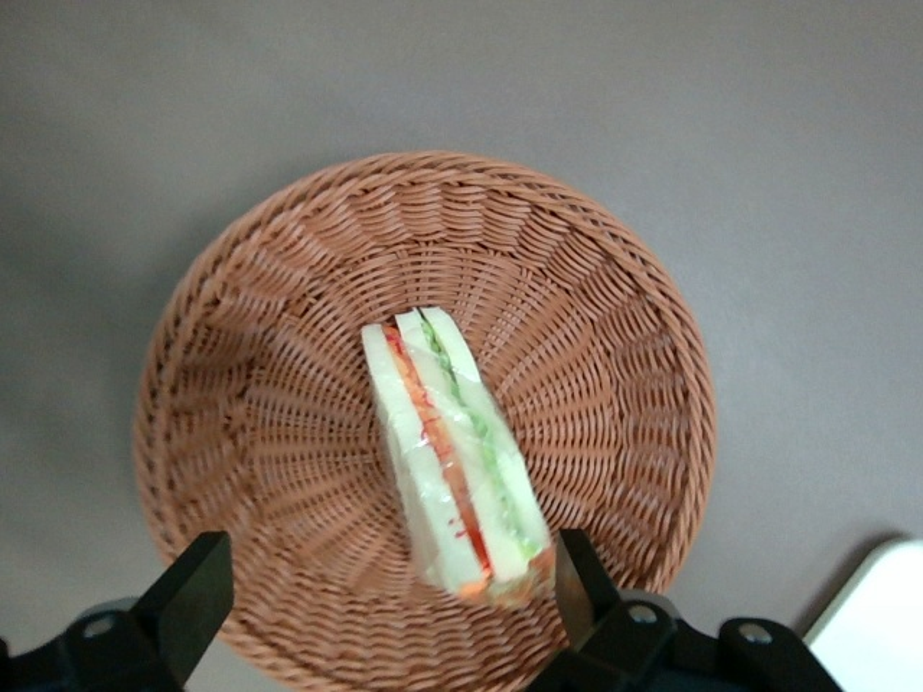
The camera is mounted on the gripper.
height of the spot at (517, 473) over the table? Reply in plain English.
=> Its height is 10.3 centimetres.
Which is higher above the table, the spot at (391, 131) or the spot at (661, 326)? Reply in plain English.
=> The spot at (661, 326) is higher.
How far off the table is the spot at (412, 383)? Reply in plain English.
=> Its height is 6.4 centimetres.
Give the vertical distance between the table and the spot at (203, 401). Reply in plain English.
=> It's 3.4 centimetres up.
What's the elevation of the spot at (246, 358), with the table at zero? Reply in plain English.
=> It's 1.6 centimetres up.
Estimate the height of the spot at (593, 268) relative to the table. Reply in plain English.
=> Its height is 3.5 centimetres.
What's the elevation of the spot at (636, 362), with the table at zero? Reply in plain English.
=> It's 2.7 centimetres up.
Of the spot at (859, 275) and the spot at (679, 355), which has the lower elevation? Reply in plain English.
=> The spot at (859, 275) is lower.
